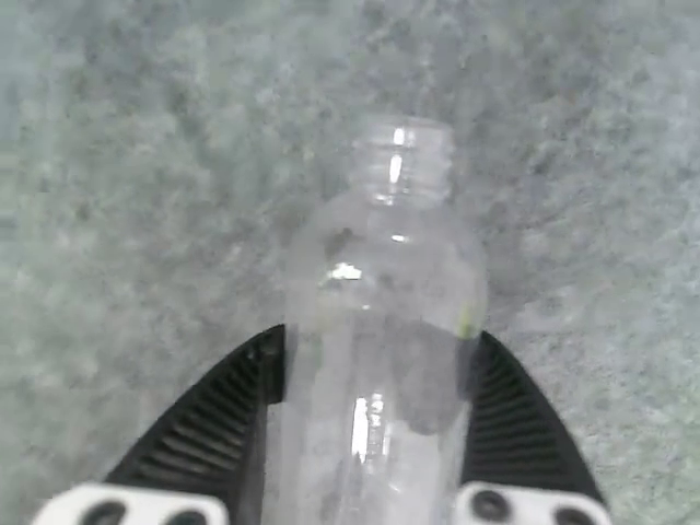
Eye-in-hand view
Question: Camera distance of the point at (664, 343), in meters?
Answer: approx. 0.161 m

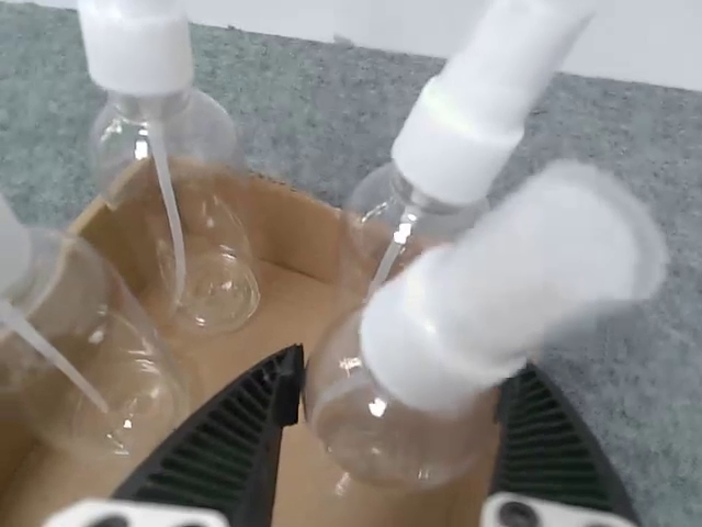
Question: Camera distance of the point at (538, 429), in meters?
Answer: approx. 0.097 m

